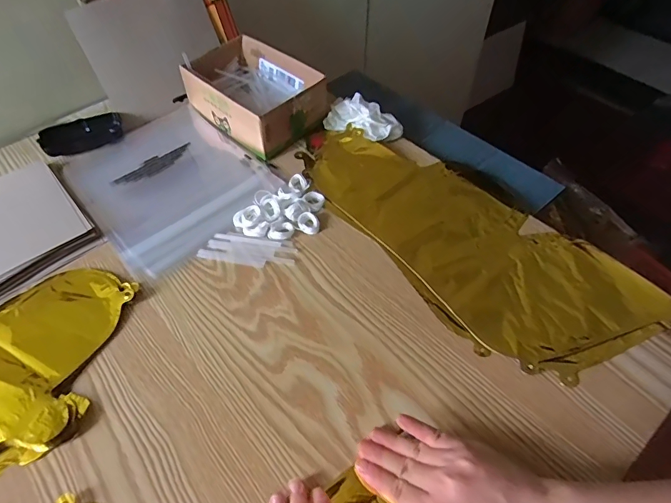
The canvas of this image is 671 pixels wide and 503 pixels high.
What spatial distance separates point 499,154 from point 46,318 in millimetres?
608

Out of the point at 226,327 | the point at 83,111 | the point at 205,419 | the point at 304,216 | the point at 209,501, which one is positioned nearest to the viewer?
the point at 209,501

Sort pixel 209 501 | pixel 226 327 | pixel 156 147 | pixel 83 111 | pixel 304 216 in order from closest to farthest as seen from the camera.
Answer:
pixel 209 501 → pixel 226 327 → pixel 304 216 → pixel 156 147 → pixel 83 111

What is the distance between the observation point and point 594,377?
411 mm

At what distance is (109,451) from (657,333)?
52.5cm

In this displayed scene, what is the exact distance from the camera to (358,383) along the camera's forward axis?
405 mm

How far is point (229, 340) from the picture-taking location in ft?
1.414

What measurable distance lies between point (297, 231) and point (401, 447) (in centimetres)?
26.0

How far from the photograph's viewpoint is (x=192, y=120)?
2.138 feet

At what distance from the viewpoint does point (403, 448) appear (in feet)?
1.166

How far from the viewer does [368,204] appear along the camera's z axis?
543mm

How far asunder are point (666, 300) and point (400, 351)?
283 mm

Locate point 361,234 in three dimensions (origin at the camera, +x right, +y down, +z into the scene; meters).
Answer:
(0.030, -0.020, 0.515)

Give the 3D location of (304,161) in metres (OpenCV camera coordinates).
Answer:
(-0.044, -0.125, 0.599)

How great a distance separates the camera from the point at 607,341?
1.409 ft

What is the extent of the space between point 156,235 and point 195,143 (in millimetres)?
165

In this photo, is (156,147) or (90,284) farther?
(156,147)

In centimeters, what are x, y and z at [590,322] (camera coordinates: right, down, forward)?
(25.1, 7.0, 44.1)

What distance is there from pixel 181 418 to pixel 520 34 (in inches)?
93.32

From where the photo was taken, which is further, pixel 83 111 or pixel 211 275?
pixel 83 111

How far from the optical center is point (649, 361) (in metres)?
0.422

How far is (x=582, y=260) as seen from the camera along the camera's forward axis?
49.7cm

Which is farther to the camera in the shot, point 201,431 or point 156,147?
point 156,147
